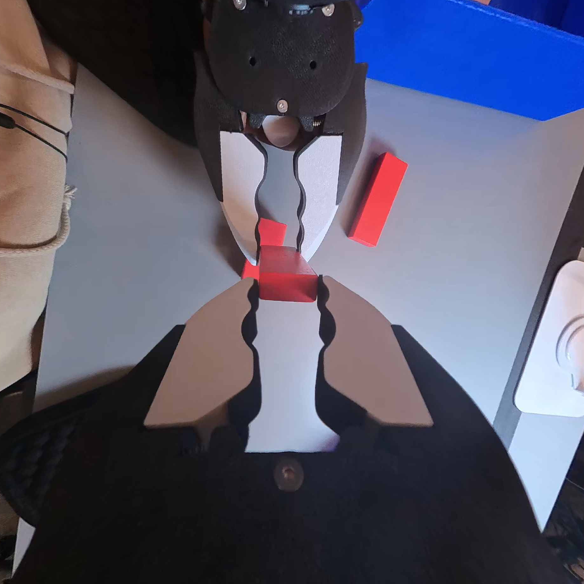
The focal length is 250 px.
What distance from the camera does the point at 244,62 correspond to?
0.128m

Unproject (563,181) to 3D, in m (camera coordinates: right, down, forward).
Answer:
(0.347, -0.141, 0.333)

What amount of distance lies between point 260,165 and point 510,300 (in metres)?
0.374

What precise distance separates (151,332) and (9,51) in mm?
221

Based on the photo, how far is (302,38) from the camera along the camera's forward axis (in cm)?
12.4

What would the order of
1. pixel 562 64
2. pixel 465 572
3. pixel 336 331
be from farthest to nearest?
pixel 562 64 → pixel 336 331 → pixel 465 572

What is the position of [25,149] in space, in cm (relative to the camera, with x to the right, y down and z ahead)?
(-18.1, -9.6, 17.2)

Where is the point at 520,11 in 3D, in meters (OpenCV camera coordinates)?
(0.245, -0.301, 0.283)

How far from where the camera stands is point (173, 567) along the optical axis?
38 millimetres

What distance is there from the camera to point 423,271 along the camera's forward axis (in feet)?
1.013

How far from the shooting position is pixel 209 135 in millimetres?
147

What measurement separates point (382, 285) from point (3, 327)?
0.340 metres

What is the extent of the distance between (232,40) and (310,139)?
0.197ft

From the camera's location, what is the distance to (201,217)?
0.246 meters

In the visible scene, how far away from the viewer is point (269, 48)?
125 mm

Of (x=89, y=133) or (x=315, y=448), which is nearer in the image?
(x=89, y=133)

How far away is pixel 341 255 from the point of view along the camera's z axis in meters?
0.283

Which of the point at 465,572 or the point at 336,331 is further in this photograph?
the point at 336,331

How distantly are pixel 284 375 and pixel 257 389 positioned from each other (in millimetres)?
227

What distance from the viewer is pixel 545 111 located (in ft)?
0.937

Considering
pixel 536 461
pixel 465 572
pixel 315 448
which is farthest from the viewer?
pixel 536 461

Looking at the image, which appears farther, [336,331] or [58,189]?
[58,189]

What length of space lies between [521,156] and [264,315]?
0.362m
